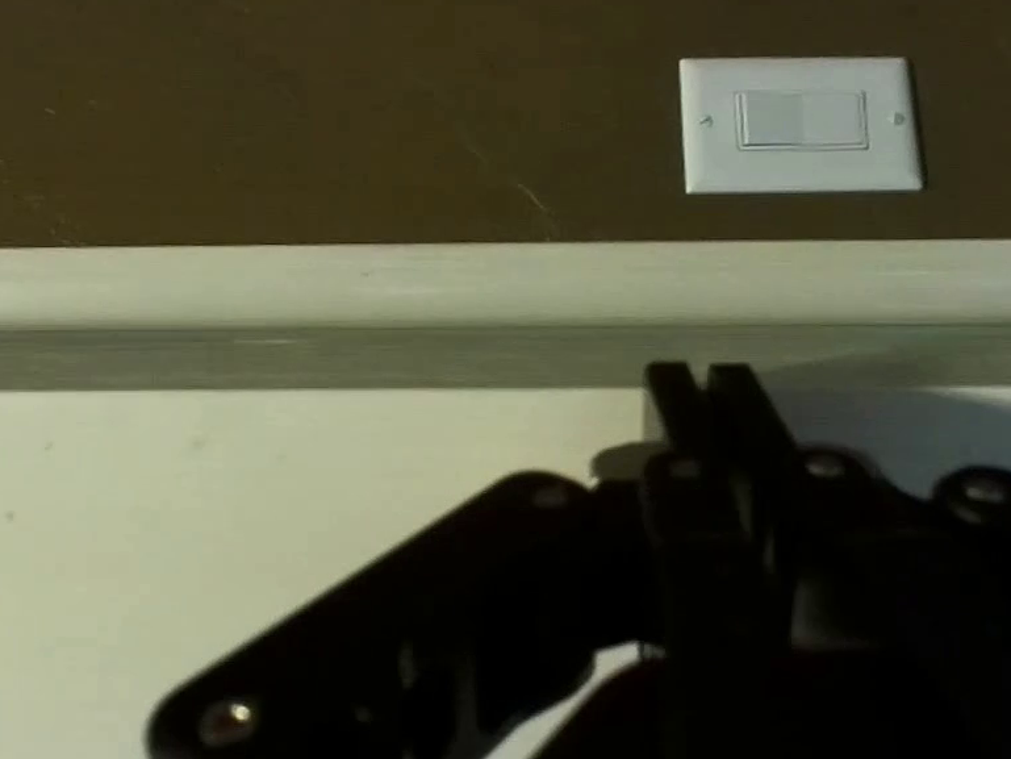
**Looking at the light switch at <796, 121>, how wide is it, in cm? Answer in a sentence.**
Measured across, the light switch at <796, 121> comes to 7.4 cm.

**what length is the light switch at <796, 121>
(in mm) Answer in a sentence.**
The maximum extent of the light switch at <796, 121> is roughly 123 mm.

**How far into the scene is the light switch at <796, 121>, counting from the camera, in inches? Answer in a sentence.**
From the lens, the light switch at <796, 121> is about 20.0 in away.

